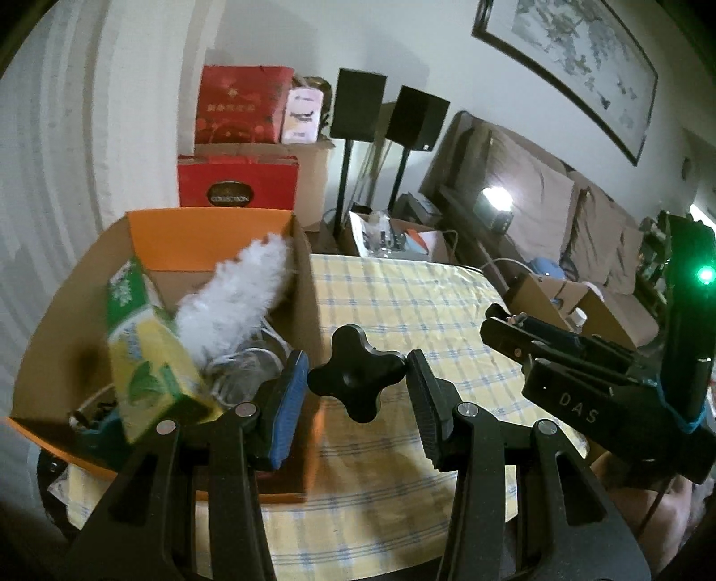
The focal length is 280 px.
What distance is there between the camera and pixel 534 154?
2.987ft

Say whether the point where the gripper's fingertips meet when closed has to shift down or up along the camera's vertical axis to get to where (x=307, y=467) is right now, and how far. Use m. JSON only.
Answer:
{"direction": "down", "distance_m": 0.057}

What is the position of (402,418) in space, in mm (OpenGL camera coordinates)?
(45, -125, -243)

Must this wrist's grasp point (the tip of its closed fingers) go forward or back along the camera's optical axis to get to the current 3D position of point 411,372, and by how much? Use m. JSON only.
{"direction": "back", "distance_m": 0.027}

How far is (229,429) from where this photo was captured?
64mm

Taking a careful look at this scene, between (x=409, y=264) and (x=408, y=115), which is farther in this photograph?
(x=408, y=115)

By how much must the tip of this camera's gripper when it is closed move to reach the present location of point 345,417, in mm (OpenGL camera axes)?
(-9, -84, -104)

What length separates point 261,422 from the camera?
71 millimetres

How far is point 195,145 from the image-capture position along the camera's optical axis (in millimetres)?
529

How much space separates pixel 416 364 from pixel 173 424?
87mm

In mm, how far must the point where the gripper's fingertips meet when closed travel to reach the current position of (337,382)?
21

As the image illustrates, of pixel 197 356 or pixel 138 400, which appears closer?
pixel 138 400

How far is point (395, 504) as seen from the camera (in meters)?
0.17

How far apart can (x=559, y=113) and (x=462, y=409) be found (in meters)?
1.63

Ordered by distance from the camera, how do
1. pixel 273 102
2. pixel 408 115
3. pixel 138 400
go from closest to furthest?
1. pixel 138 400
2. pixel 273 102
3. pixel 408 115

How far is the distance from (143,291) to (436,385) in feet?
0.80

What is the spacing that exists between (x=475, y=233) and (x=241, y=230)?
662 millimetres

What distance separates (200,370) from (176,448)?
166 mm

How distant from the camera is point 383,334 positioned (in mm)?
325

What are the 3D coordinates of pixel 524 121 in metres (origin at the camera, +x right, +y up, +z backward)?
(0.811, 0.798, -0.966)

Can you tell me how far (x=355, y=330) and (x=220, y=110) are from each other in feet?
2.15

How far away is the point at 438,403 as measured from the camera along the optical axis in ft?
0.25

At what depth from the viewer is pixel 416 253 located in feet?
2.43

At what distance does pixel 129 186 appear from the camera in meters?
0.28

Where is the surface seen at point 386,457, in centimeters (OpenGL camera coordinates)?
(2.7, -14.9, -20.9)

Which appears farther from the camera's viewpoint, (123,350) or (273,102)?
(273,102)

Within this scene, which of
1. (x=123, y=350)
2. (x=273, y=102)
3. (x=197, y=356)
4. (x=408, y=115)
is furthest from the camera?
(x=408, y=115)
